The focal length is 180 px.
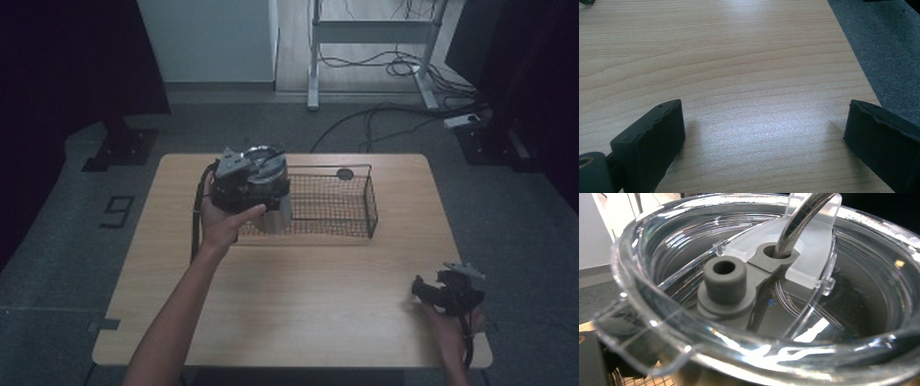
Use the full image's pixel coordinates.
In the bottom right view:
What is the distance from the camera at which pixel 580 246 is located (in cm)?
128.5

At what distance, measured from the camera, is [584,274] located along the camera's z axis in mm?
1368

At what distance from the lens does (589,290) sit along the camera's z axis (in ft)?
4.147

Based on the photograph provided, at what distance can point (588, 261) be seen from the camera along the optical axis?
1.360 metres

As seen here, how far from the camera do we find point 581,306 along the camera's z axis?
1158 millimetres

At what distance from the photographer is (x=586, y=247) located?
131.1 cm

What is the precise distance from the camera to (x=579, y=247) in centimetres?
128.8
